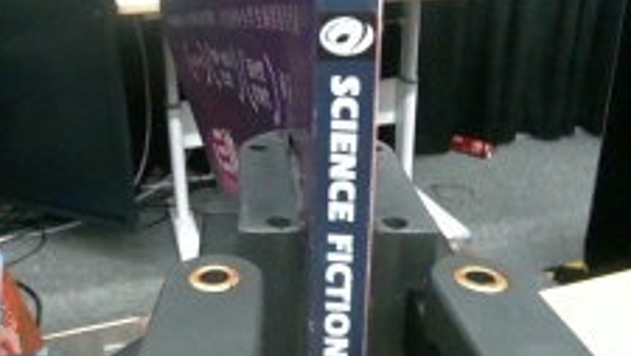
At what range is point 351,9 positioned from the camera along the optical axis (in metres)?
0.064

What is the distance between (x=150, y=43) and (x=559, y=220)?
136.8 cm

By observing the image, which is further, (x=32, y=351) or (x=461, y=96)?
(x=461, y=96)

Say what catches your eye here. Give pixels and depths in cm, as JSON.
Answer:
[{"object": "magazine", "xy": [343, 161], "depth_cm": 7.0}]

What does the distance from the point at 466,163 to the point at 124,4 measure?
4.928ft

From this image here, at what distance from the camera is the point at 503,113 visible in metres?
2.450

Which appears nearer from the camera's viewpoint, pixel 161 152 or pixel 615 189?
pixel 615 189

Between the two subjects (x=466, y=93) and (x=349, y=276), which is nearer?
(x=349, y=276)

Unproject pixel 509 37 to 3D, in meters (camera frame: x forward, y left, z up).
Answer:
(2.326, -0.712, 0.525)

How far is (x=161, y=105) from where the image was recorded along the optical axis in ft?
5.980

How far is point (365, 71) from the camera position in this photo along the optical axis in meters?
0.067

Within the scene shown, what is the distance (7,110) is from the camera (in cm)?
157.0

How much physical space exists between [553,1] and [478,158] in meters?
0.654

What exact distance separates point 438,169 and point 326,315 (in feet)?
7.455

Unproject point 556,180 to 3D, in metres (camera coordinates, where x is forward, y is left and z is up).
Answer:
(2.246, -0.842, -0.006)

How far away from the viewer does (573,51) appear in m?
2.434

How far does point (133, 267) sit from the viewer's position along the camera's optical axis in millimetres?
1658

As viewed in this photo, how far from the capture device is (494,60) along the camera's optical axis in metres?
2.332
